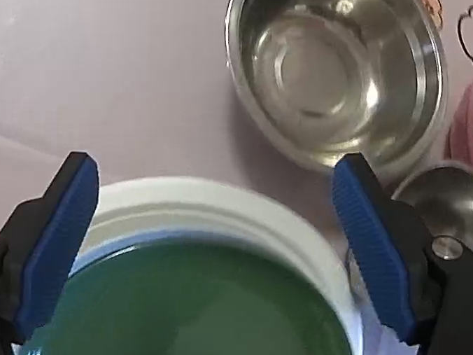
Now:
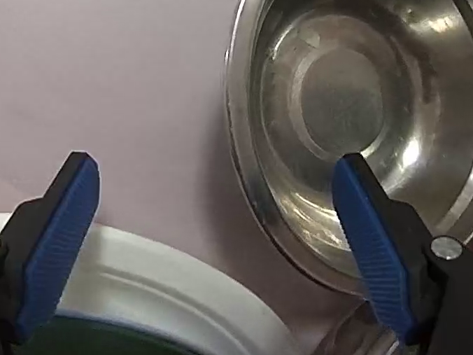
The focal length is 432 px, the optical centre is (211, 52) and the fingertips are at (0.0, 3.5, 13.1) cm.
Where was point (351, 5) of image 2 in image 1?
[300, 10]
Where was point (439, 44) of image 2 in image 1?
[369, 20]
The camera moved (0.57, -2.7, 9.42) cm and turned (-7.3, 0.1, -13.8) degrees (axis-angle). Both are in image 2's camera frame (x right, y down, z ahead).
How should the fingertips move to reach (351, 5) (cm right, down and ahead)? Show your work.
Same point in image 1: (300, 10)
Lens distortion: too large to triangulate
Estimated depth ≈ 18.6 cm
Right of the camera ≈ 6.3 cm
Down from the camera ≈ -2.1 cm
Offset = (right, down, depth) - fingertips = (6.3, -2.1, 18.6) - (0.0, 3.5, 13.1) = (6.3, -5.6, 5.5) cm
Between the fingers? no
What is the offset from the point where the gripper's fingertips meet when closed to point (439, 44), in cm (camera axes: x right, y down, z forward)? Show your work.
Same point in image 1: (369, 20)
Lens distortion: too large to triangulate
Estimated depth ≈ 18.5 cm
Right of the camera ≈ 10.9 cm
Down from the camera ≈ -0.4 cm
Offset = (right, down, depth) - fingertips = (10.9, -0.4, 18.5) - (0.0, 3.5, 13.1) = (10.9, -3.9, 5.4) cm
Between the fingers? no
